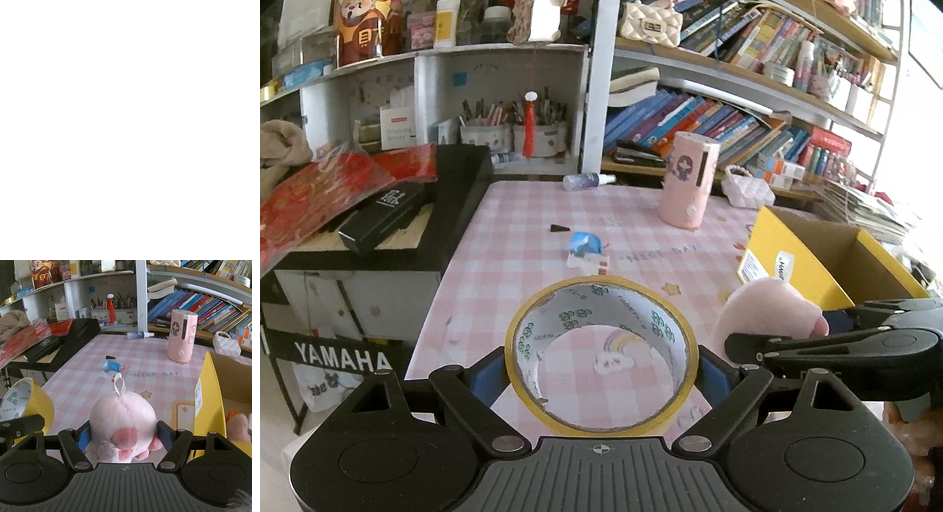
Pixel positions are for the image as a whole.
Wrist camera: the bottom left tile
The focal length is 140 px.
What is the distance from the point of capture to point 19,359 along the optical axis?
51.7 centimetres

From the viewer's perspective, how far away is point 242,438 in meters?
0.180

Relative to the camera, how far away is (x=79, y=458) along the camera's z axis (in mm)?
60

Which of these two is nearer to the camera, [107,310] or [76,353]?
[76,353]

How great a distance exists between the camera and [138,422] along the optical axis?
10.5cm

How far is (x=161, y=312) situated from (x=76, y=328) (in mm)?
404

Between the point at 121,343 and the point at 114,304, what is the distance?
331 mm

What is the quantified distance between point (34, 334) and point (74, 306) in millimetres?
286

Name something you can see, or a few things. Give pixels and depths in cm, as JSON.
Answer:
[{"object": "spray bottle", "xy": [139, 334], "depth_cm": 58.4}, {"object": "white quilted purse", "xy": [226, 346], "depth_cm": 46.9}, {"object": "pink plush paw toy", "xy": [124, 415], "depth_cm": 10.4}, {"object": "small blue packet", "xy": [112, 366], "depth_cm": 39.0}, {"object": "yellow cardboard box", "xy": [210, 395], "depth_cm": 20.6}]

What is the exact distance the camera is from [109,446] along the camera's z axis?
0.099m

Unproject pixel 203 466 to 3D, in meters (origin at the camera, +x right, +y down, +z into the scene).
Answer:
(0.035, 0.036, 0.051)

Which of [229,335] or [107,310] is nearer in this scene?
[229,335]

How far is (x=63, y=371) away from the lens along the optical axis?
17.24 inches

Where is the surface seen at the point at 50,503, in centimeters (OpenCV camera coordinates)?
(-2.5, 3.9, 3.1)

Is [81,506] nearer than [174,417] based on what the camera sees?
Yes

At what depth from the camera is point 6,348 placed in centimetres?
57.8

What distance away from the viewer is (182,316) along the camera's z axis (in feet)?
1.155

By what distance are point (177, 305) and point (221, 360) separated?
0.435 metres
